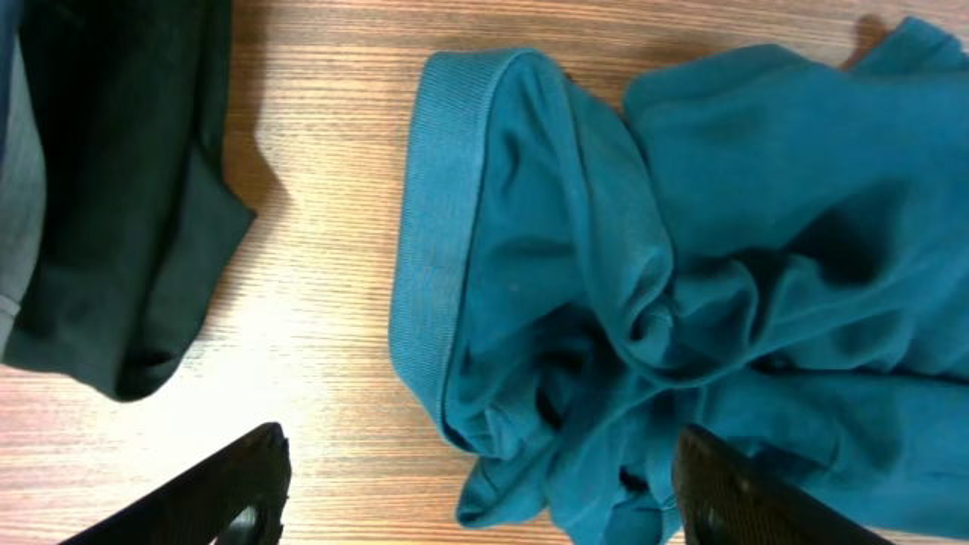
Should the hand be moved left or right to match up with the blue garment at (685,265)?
Right, as far as I can tell.
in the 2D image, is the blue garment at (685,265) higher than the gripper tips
Yes.
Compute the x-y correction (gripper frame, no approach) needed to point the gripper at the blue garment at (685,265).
Shift 9.0 cm right and 2.2 cm down.
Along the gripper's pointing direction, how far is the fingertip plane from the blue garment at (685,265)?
That'd be 12.9 cm.
